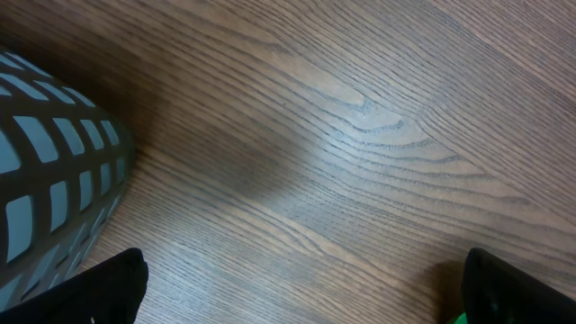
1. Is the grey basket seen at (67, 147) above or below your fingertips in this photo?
above
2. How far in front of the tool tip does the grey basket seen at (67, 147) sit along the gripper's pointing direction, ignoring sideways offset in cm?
4.9 centimeters
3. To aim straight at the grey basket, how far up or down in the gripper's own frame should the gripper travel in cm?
up 2.1 centimeters
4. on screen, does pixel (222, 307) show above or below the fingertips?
below
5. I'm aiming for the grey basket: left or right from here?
left
